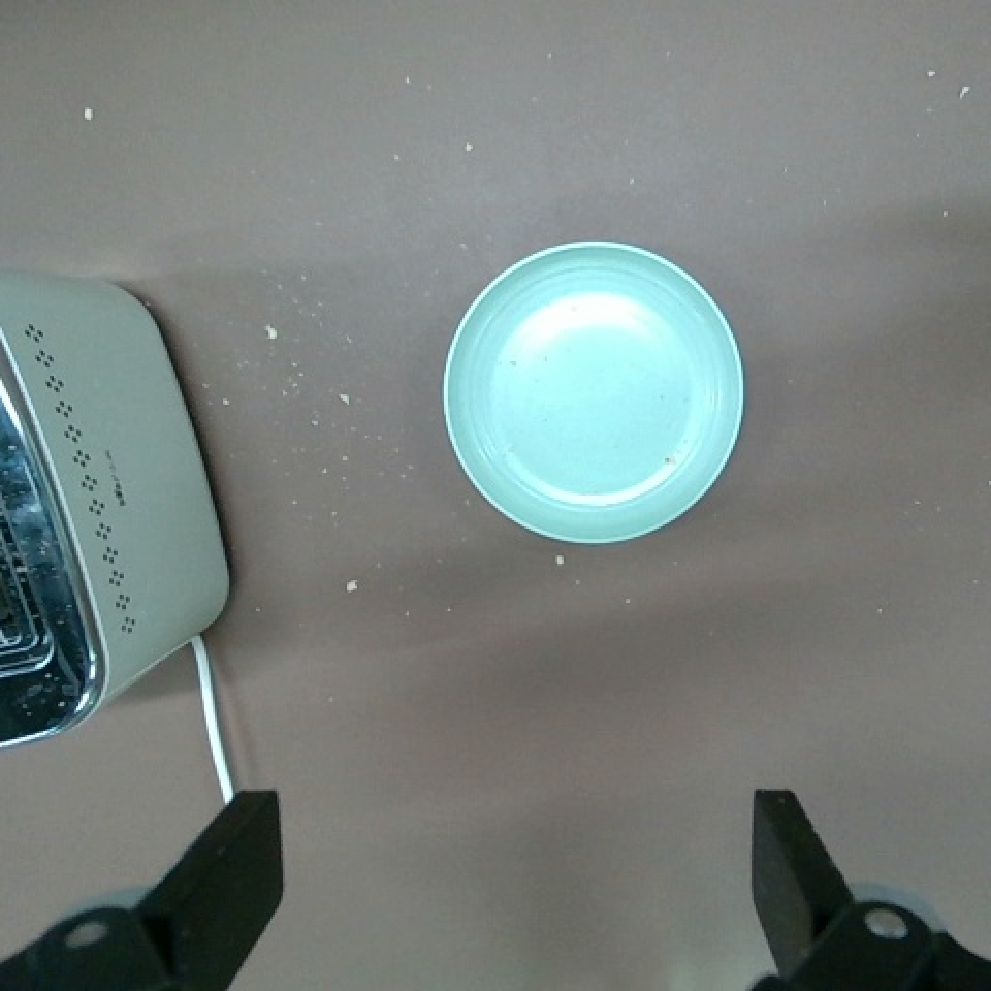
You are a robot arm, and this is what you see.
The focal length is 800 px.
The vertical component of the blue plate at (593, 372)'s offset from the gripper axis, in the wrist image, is 0.12 m up.
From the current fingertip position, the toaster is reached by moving 0.24 m to the left, 0.01 m up and 0.23 m forward.
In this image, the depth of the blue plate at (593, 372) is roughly 0.55 m.
